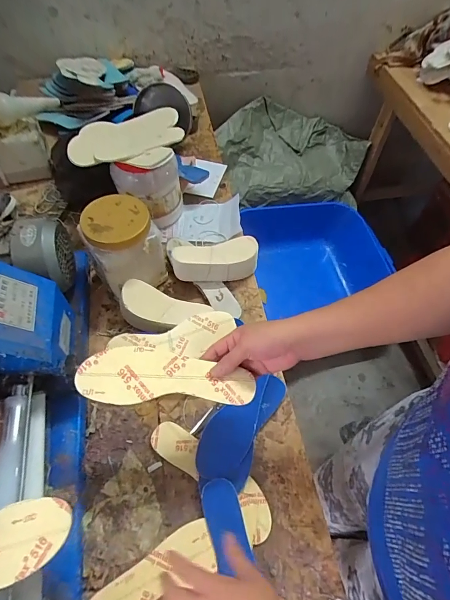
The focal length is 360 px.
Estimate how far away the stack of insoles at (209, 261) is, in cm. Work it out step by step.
Endpoints: (172, 269), (257, 255)
True span ≈ 17.6 cm
Span in pixels = √((257 - 172)² + (269 - 255)²) = 86 px
Depth = focal length × true span / span in pixels = 360 × 17.6 / 86 = 73.7 cm
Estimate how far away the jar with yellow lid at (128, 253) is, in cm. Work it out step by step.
Endpoints: (109, 194), (156, 287)
True span ≈ 19.6 cm
Span in pixels = √((156 - 109)² + (287 - 194)²) = 104 px
Depth = focal length × true span / span in pixels = 360 × 19.6 / 104 = 67.8 cm
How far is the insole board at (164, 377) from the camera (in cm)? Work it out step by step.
Endpoints: (74, 375), (253, 376)
True span ≈ 23.2 cm
Span in pixels = √((253 - 74)² + (376 - 375)²) = 179 px
Depth = focal length × true span / span in pixels = 360 × 23.2 / 179 = 46.7 cm
